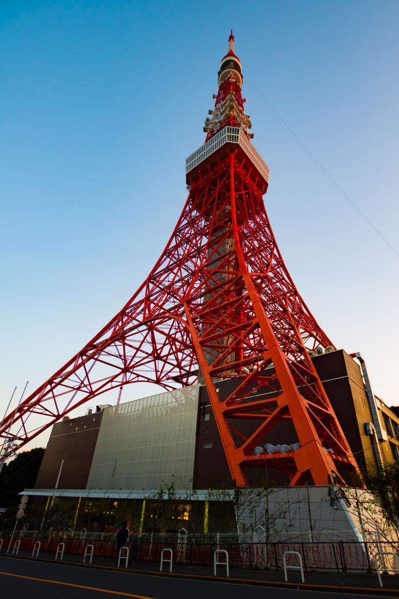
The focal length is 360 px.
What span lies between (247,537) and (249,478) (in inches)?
414

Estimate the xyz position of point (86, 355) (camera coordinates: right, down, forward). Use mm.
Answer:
(-8614, 4285, 27406)

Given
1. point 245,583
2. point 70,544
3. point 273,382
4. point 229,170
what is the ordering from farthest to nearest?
point 229,170 > point 273,382 > point 70,544 > point 245,583

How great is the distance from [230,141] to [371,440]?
25.0 m

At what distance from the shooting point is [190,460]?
2572cm

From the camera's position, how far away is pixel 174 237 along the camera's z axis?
30109 mm

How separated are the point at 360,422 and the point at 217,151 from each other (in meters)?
24.2

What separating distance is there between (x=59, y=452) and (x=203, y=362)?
29.4 metres

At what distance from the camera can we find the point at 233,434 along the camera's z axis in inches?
969

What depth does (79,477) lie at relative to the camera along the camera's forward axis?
34.6 meters

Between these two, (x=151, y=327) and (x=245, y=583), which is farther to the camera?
(x=151, y=327)

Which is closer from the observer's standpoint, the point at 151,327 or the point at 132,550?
the point at 132,550

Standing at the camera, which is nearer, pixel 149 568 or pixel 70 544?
pixel 149 568

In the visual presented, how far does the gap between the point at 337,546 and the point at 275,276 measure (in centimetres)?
1818

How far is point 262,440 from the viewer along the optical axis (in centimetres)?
2209

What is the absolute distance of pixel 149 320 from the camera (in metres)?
25.6

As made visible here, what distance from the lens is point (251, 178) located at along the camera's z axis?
33344mm

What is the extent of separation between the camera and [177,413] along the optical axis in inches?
1125

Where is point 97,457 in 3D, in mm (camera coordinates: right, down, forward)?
(-9525, 14668, 33594)

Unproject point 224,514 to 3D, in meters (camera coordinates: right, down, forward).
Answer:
(1.21, 10.62, 17.84)

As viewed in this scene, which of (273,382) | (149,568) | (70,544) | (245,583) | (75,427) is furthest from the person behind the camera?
(75,427)

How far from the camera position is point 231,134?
31344mm

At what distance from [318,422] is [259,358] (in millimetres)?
3653
